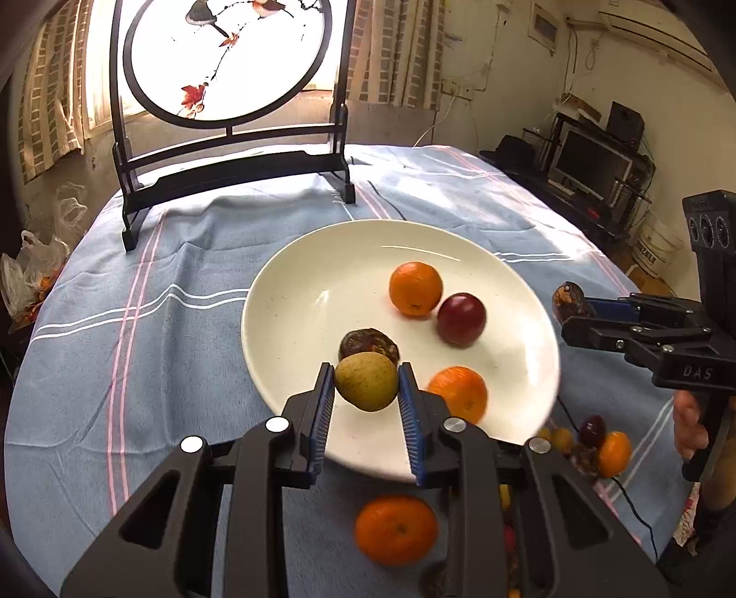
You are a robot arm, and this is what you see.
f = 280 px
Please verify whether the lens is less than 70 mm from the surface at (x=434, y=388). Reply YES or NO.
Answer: NO
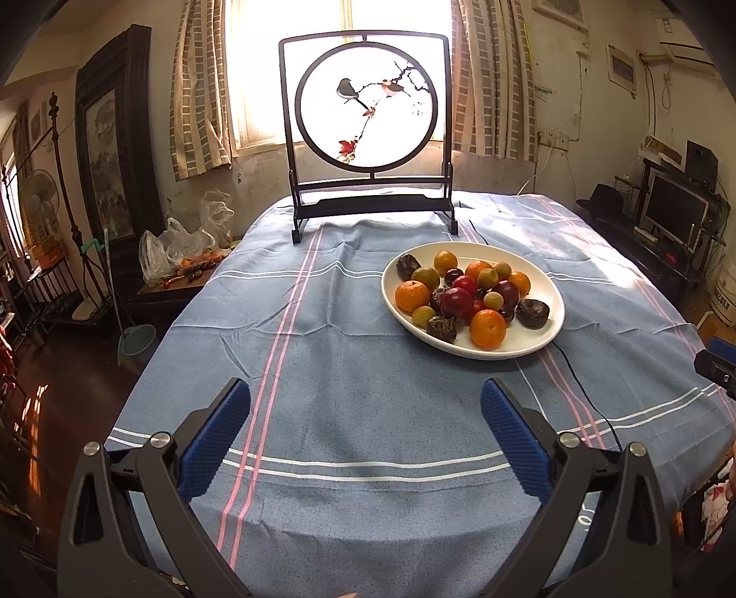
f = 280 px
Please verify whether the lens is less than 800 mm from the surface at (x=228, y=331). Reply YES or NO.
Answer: YES
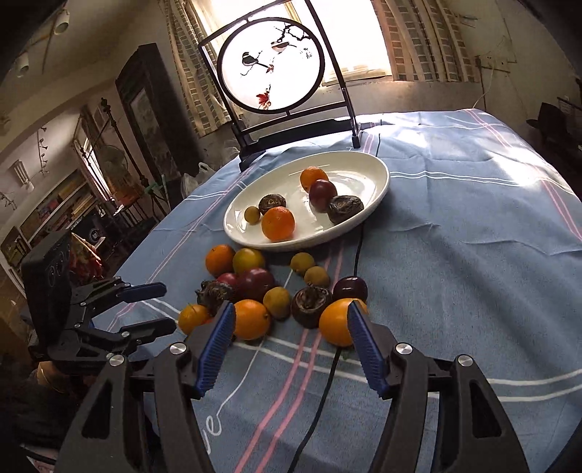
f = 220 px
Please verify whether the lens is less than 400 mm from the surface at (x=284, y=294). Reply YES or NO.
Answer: YES
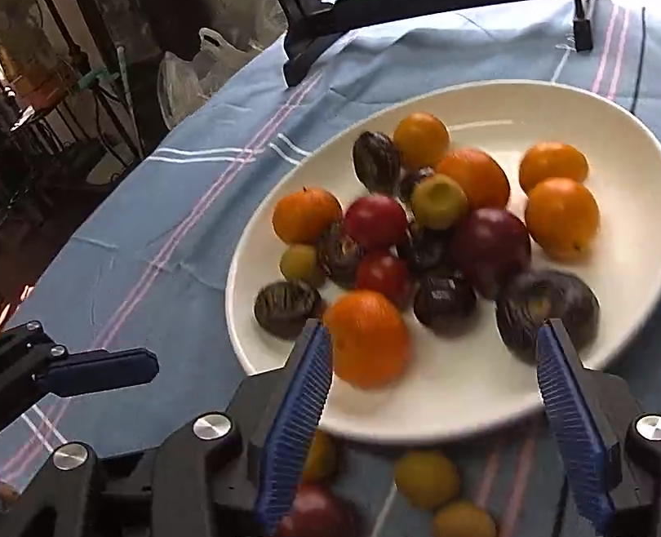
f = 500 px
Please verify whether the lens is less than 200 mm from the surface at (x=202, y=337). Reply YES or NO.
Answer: NO
